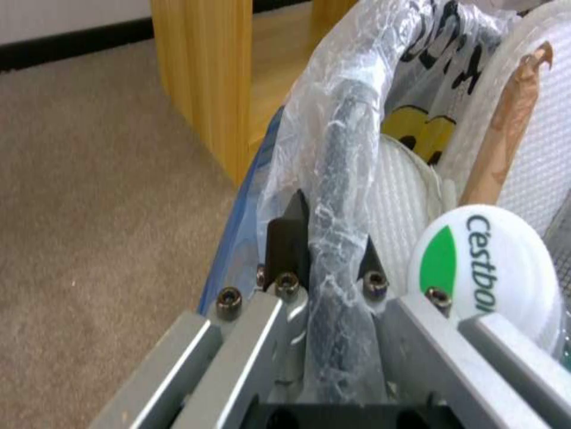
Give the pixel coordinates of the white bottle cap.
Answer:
(489, 262)

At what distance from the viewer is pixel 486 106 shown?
0.138 metres

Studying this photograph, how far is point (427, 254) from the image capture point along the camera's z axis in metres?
0.111

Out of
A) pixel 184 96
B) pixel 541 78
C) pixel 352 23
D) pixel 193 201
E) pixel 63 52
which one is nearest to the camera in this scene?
pixel 352 23

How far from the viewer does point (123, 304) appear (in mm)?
450

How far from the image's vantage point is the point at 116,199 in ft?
1.843

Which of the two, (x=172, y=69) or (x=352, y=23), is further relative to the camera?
(x=172, y=69)

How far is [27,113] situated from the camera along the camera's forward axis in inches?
26.28

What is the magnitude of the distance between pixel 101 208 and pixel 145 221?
0.088 m

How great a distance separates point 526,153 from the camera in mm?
143

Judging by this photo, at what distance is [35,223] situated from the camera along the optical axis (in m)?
0.510

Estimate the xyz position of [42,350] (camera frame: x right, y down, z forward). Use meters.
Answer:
(-0.342, 0.143, 0.400)

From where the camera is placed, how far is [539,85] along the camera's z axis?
130mm

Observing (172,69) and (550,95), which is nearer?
(550,95)

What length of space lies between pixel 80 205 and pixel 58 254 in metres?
0.088

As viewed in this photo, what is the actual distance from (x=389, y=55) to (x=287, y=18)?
0.933 metres

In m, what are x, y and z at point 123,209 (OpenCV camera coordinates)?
(-0.311, -0.006, 0.551)

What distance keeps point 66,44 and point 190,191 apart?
56.5 centimetres
